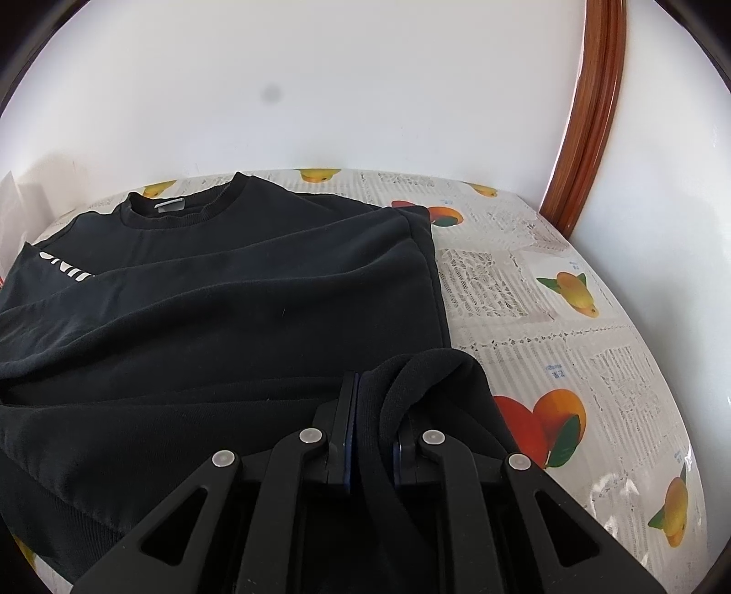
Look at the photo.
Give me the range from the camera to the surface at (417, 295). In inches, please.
5.8
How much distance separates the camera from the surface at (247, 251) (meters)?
0.181
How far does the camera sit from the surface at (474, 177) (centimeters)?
37.1
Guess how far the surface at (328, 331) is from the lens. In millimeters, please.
131
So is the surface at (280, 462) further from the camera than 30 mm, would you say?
Yep
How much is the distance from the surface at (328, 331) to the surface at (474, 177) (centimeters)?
36.3
